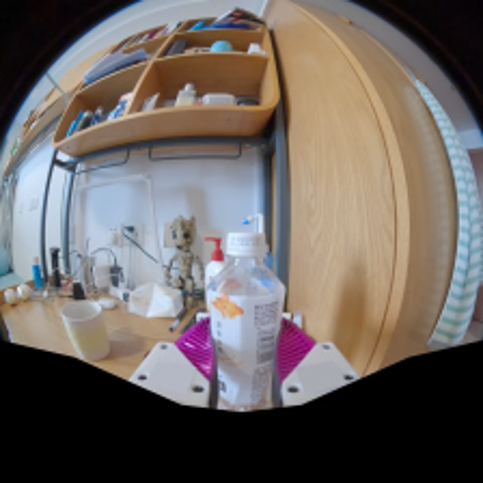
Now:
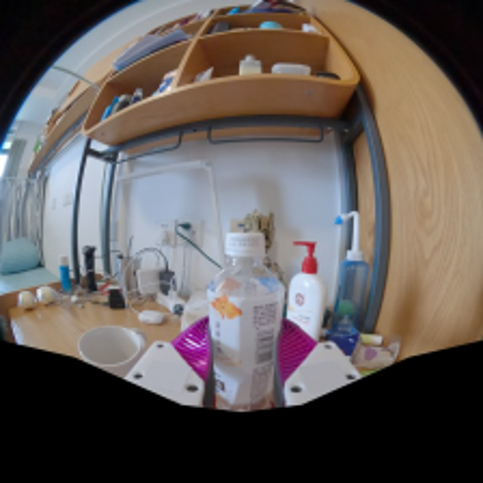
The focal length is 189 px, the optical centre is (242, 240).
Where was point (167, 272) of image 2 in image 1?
[116, 267]
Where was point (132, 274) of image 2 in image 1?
[89, 271]
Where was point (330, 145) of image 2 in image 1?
[252, 158]
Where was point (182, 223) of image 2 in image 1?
[127, 226]
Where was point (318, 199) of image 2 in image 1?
[237, 204]
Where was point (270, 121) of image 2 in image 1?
[199, 141]
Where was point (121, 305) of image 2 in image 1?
[82, 296]
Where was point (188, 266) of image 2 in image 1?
[133, 263]
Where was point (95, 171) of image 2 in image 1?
[58, 179]
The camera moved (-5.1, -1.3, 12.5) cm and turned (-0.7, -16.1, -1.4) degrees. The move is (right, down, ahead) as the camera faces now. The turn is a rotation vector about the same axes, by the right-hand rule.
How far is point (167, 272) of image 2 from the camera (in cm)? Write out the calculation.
Match in image 1: (116, 267)
Lens distortion: too large to triangulate
Depth by eye ≈ 49.4 cm
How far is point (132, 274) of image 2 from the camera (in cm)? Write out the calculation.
Match in image 1: (89, 271)
Lens distortion: too large to triangulate
Depth by eye ≈ 48.9 cm
